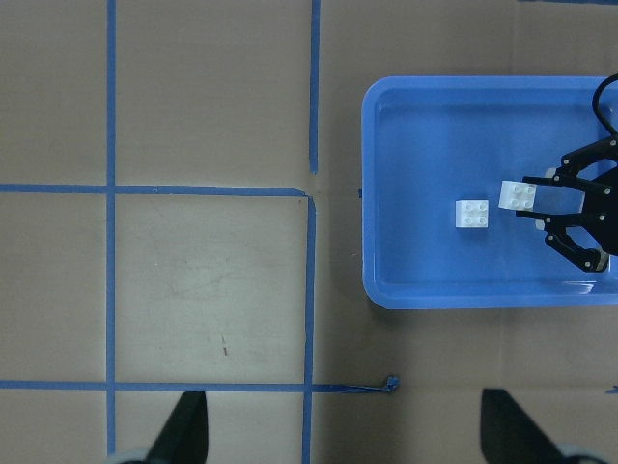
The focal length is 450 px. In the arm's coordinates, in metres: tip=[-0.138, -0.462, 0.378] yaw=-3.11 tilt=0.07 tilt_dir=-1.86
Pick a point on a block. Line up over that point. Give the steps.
Block: pixel (470, 212)
Where the gripper would land: (315, 267)
Gap right in the image ≈ 0.182 m
Gap up in the image ≈ 0.065 m
Image right, in the arm's axes = (cos(yaw), sin(yaw)) = (cos(-3.11), sin(-3.11)) = (-1.000, -0.032)
Image up, in the arm's axes = (-sin(yaw), cos(yaw)) = (0.032, -1.000)
Move = gap right × image right + gap up × image up = 0.182 × (-1.000, -0.032) + 0.065 × (0.032, -1.000) = (-0.180, -0.071) m
New position = tip + move = (-0.138, -0.462) + (-0.180, -0.071) = (-0.318, -0.533) m
Distance to move = √((-0.180)² + (-0.071)²) = 0.193 m
Lined up before the move (within 0.02 m)? 0.193 ≥ 0.02, so no
